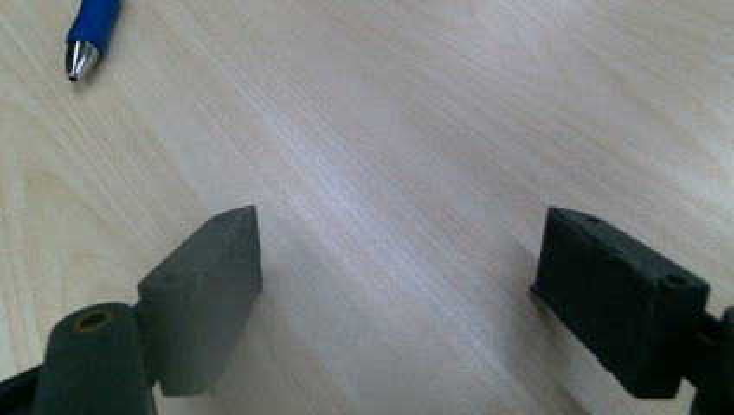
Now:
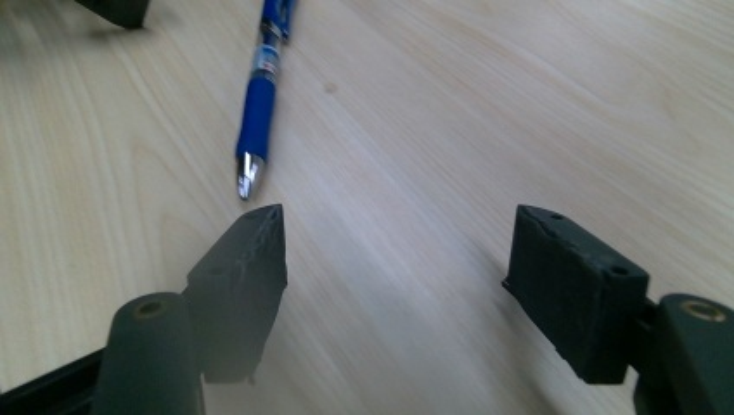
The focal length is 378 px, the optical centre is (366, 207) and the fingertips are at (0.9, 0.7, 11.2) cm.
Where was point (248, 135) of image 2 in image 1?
[83, 22]
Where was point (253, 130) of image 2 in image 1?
[90, 19]
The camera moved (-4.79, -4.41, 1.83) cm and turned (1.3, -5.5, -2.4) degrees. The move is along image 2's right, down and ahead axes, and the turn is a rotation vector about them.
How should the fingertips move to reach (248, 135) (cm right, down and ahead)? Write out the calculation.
In image 1: (83, 22)
Lens distortion: small
Without the rotation = (83, 22) rotated by (-1.3, 5.5, 2.4) degrees = (146, 33)
Shift in x = 146 - 248 = -102 px
Pixels from centre = 146 - 366 = -220 px
Depth = (focal length · move right - pixels from centre · move ahead) / shift = (378 · (-4.79) - (-220) · 1.83) / (-102) = (-1810.62 - (-402.6)) / (-102) = -1408.02 / (-102) = 13.8 cm
Right of the camera = (x - centre x) · depth / focal length = (248 - 366) · 13.8 / 378 = -4.3 cm
Down from the camera = (y - centre y) · depth / focal length = (135 - 207) · 13.8 / 378 = -2.6 cm
Offset = (right, down, depth) - fingertips = (-4.3, -2.6, 13.8) - (0.9, 0.7, 11.2) = (-5.2, -3.3, 2.6) cm
Would closing now pinch that exact spot? no
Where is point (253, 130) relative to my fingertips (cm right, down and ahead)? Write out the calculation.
In image 1: (90, 19)
Lens distortion: small
Without the rotation = (90, 19) rotated by (-1.3, 5.5, 2.4) degrees = (152, 31)
Shift in x = 152 - 253 = -101 px
Pixels from centre = 152 - 366 = -214 px
Depth = (focal length · move right - pixels from centre · move ahead) / shift = (378 · (-4.79) - (-214) · 1.83) / (-101) = (-1810.62 - (-391.62)) / (-101) = -1419 / (-101) = 14.0 cm
Right of the camera = (x - centre x) · depth / focal length = (253 - 366) · 14.0 / 378 = -4.2 cm
Down from the camera = (y - centre y) · depth / focal length = (130 - 207) · 14.0 / 378 = -2.9 cm
Offset = (right, down, depth) - fingertips = (-4.2, -2.9, 14.0) - (0.9, 0.7, 11.2) = (-5.1, -3.6, 2.8) cm
Would closing now pinch that exact spot? no
